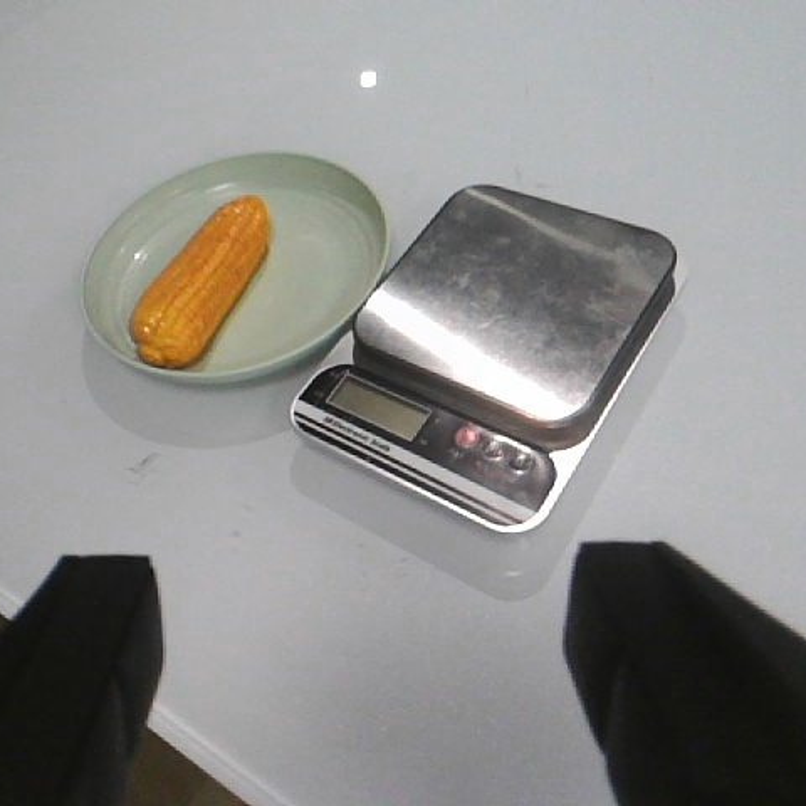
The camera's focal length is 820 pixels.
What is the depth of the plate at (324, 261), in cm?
50.5
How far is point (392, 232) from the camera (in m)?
0.547
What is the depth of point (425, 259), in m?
0.469
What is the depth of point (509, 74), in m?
0.644
